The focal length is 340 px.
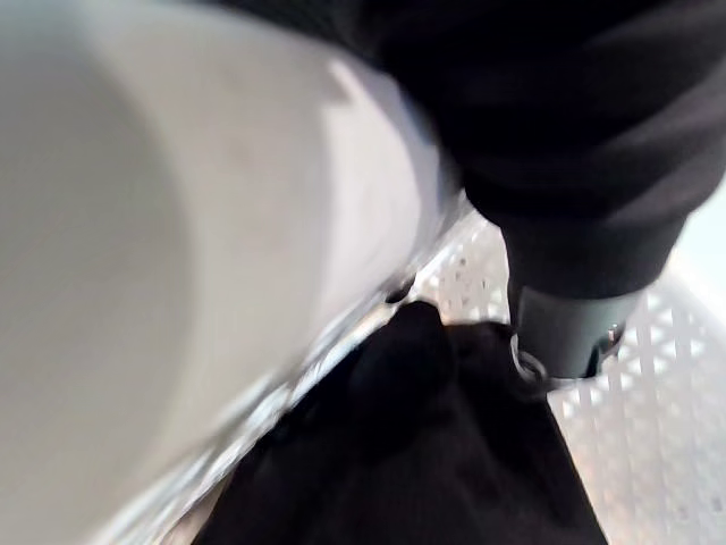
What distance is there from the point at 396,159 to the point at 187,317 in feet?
0.14

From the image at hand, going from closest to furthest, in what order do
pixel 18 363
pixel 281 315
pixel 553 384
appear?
pixel 18 363 < pixel 281 315 < pixel 553 384

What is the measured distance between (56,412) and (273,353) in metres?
0.03

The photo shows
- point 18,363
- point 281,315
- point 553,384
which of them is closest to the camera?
point 18,363

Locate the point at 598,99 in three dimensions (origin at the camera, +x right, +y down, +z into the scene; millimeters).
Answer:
(29, -24, 44)

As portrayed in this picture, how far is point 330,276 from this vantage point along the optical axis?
0.06 metres

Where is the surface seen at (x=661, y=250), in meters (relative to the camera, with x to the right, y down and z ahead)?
(0.052, -0.006, 0.061)

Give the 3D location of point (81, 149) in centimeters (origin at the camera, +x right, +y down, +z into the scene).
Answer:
(-4.2, -1.9, 4.9)

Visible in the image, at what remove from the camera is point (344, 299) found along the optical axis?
0.07m

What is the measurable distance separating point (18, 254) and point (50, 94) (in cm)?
2.6

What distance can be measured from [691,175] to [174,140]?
0.08 meters

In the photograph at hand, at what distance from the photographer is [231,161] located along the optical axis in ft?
0.19

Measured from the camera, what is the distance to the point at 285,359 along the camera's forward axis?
0.215ft

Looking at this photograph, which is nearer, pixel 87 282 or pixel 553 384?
pixel 87 282

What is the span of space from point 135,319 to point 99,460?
2.1 centimetres

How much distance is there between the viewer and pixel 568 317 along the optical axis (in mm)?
74

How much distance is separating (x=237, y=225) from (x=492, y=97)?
4.5 cm

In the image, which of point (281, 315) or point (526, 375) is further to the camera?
point (526, 375)

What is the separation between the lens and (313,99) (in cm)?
5.5

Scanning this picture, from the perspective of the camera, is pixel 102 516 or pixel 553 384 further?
pixel 553 384

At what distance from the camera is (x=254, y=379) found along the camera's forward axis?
0.06 meters

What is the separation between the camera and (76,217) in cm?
4.7

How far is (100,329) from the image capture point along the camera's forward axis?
0.04 metres
